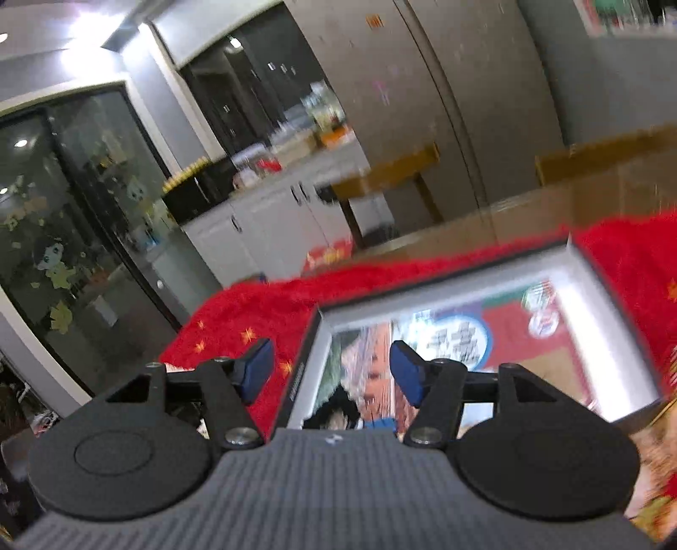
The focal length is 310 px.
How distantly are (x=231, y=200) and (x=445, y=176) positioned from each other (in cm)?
128.7

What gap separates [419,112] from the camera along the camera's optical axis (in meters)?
1.163

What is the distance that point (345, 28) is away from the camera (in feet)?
3.289

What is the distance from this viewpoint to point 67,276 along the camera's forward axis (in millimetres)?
1260

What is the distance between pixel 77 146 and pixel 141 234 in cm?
83.8

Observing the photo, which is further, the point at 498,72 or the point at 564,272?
the point at 498,72

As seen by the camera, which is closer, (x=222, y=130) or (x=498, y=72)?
(x=498, y=72)

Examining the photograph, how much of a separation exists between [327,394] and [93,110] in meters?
2.469

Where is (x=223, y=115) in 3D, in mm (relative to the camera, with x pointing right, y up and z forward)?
(-848, 1166, 2090)

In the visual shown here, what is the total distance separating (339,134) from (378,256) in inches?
56.44

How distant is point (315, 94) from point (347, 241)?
3.035 feet

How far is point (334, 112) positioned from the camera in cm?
171.9

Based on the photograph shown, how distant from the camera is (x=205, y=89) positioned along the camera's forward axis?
1.980m

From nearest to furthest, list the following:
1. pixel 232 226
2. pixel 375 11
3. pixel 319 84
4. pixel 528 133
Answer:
pixel 375 11 < pixel 528 133 < pixel 319 84 < pixel 232 226

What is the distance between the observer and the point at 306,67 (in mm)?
1792

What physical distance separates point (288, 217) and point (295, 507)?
6.289ft

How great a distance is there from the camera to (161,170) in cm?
214.8

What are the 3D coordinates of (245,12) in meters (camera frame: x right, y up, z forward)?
(-0.615, 1.767, 1.568)

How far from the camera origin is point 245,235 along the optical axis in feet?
6.602

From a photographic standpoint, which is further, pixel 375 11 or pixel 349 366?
pixel 375 11

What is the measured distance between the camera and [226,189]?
6.452 ft

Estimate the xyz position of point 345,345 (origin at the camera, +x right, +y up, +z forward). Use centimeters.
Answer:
(1.3, -9.0, 36.4)

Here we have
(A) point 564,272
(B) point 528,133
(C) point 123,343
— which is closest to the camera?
(A) point 564,272
